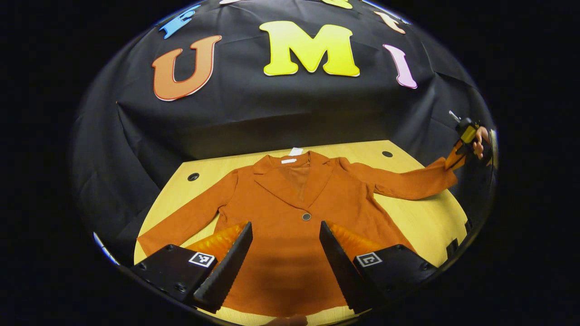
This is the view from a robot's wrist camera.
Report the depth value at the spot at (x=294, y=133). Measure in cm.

52.8 centimetres or so.

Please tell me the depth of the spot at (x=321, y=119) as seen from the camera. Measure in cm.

Close to 49.3 centimetres.

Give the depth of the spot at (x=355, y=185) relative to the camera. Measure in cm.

Looks like 38.1 centimetres.

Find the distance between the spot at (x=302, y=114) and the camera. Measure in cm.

It's 47.1 centimetres away.

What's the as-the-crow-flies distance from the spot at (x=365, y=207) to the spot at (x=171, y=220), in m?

Roughly 0.542 metres.

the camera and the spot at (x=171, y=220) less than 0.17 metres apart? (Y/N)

N.

